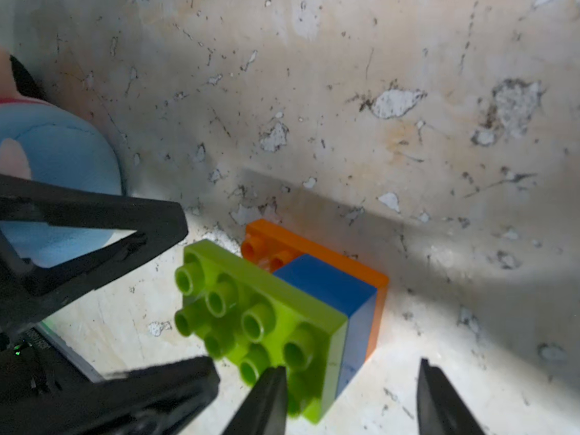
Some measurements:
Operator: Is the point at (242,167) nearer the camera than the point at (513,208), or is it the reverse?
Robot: point at (513,208)
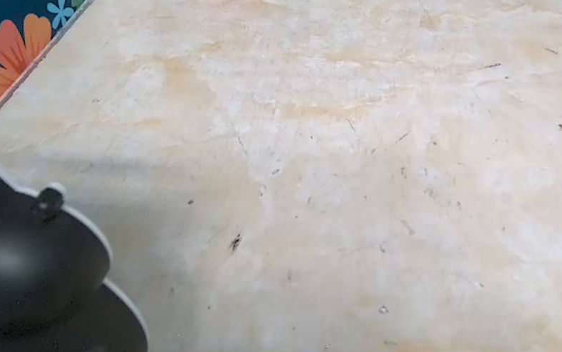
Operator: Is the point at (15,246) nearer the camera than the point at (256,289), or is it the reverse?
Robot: point at (15,246)
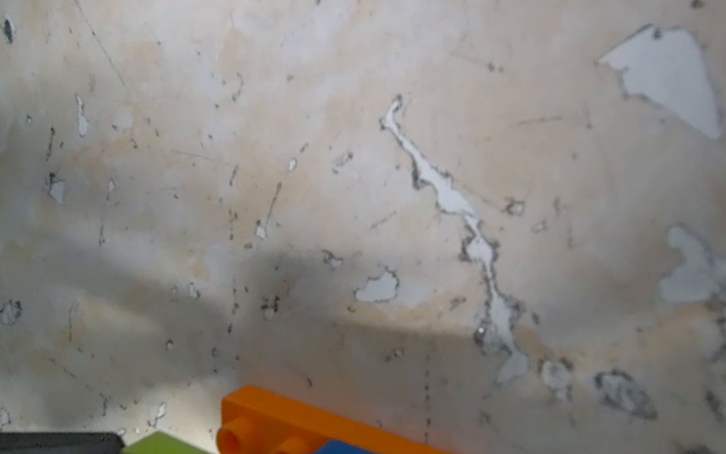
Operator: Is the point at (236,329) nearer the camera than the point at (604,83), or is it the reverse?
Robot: point at (604,83)
